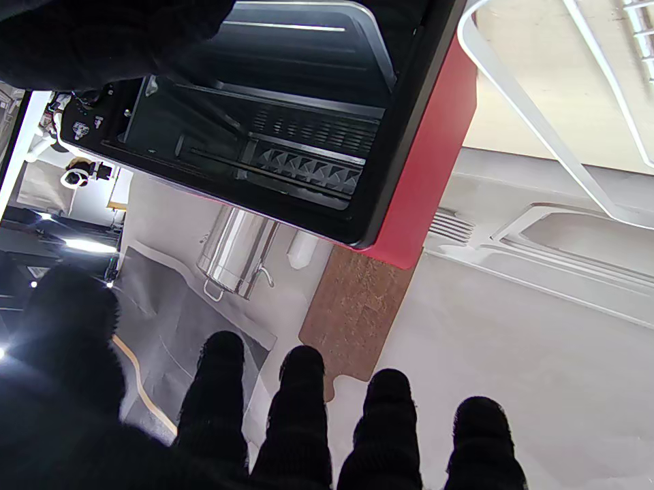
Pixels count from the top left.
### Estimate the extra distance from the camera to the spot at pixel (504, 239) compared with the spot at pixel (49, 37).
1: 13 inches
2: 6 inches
1

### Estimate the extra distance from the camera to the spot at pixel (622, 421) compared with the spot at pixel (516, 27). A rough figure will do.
5 inches

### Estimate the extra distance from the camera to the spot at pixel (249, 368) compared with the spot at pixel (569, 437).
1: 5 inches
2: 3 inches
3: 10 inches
3

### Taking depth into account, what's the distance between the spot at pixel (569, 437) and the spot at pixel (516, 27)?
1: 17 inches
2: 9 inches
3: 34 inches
1

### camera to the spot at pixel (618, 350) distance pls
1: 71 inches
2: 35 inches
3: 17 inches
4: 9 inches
3

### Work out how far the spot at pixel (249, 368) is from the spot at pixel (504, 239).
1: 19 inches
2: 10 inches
1

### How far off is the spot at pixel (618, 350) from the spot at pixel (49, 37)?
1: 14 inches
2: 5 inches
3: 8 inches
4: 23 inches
4

